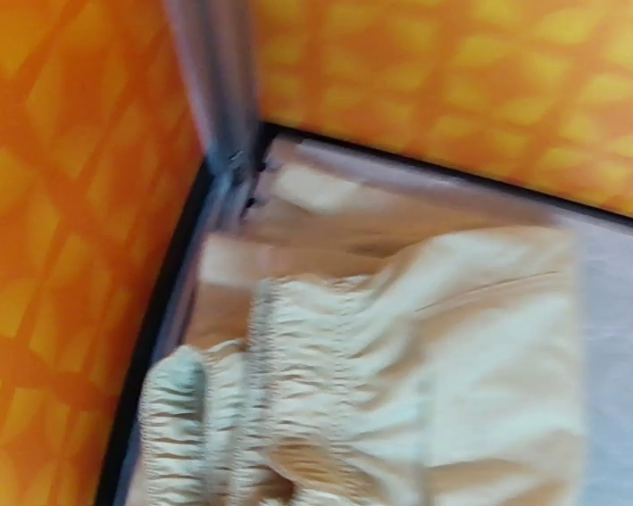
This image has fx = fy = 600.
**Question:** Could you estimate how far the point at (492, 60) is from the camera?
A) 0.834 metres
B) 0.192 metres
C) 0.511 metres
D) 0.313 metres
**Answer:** D)

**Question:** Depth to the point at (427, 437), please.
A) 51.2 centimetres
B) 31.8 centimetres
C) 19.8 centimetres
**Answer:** B)

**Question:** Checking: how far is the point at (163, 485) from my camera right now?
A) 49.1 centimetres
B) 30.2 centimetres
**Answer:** B)

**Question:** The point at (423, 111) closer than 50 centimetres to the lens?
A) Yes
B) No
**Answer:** A)

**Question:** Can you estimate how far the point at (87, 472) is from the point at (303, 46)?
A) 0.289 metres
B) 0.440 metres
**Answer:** A)

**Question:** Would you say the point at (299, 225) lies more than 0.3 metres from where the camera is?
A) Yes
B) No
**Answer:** A)

